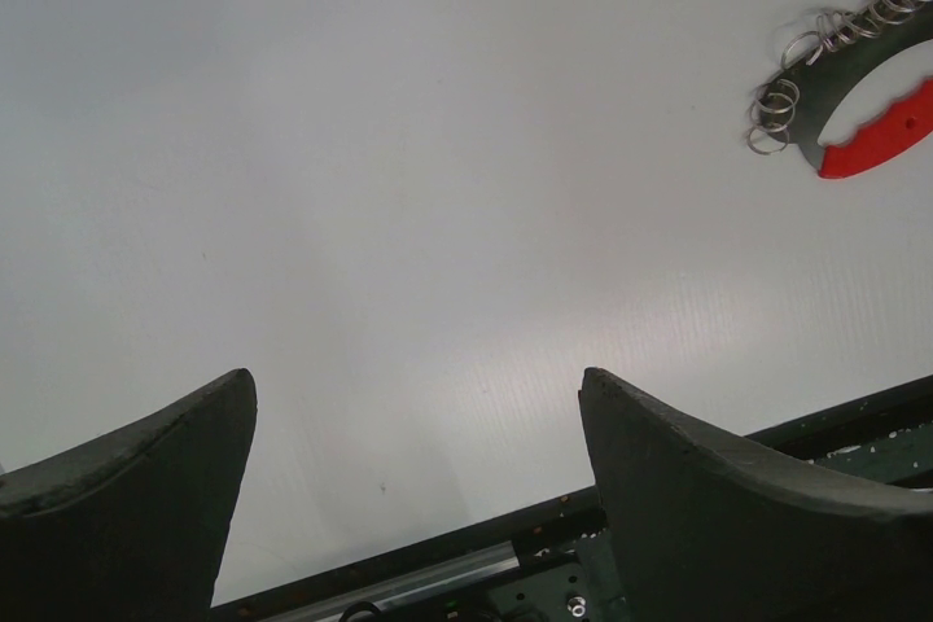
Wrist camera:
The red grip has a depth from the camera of 34.7 centimetres.
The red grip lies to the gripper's right.
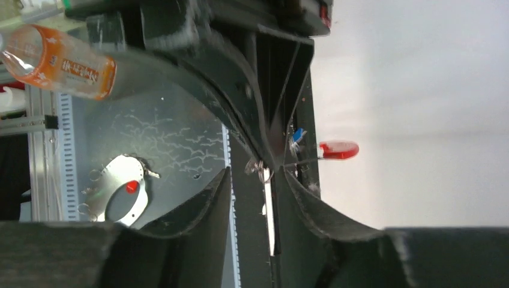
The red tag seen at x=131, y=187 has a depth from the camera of 50.7 centimetres.
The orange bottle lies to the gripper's left.
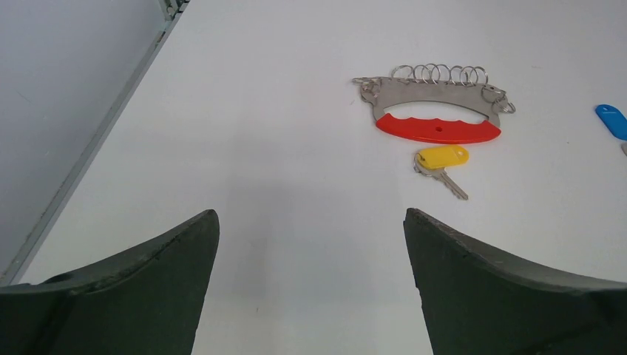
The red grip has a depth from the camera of 30.3 centimetres.
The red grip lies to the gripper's right.
